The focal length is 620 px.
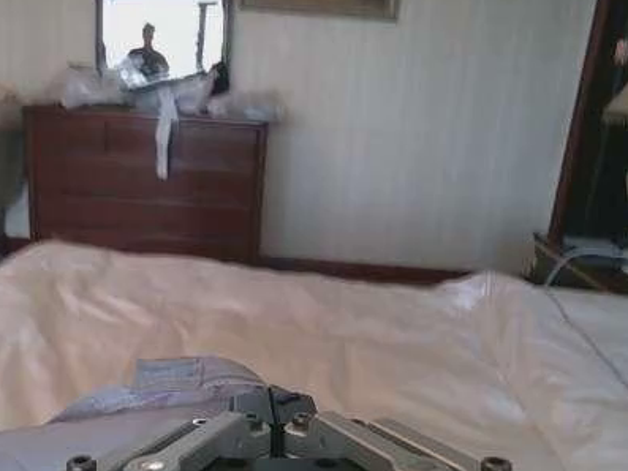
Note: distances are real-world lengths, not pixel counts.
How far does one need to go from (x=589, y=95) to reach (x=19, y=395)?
3202 mm

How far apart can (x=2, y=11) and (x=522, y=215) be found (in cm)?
303.1

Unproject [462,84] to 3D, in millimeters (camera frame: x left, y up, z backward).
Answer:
(-766, 789, -3396)

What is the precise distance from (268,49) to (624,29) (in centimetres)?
173.4

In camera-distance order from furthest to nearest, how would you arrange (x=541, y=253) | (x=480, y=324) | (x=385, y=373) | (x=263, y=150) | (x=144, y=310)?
(x=263, y=150), (x=541, y=253), (x=480, y=324), (x=144, y=310), (x=385, y=373)

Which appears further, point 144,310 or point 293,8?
point 293,8

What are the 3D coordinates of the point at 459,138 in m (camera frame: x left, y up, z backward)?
(-0.768, 0.519, -3.468)

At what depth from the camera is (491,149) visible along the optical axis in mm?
3491

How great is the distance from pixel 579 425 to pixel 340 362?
386 millimetres

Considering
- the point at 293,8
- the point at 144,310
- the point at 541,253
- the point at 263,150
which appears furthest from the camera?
the point at 293,8

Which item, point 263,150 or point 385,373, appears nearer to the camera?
point 385,373

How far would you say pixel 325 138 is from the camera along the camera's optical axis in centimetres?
342.9

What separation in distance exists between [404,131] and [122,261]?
2246 mm

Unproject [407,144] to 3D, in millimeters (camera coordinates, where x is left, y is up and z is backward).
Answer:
(-492, 489, -3460)

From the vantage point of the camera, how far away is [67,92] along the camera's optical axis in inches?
112.55

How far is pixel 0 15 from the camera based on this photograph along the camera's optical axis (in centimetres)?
315.8

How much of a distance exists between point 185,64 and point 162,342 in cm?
245.2

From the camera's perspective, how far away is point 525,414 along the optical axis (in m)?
1.00

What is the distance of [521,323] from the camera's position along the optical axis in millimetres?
1249

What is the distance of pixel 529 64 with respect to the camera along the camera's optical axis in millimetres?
3388

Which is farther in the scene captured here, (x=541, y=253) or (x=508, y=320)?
(x=541, y=253)

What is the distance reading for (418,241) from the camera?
3593 mm

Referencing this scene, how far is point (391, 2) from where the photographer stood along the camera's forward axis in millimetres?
3270
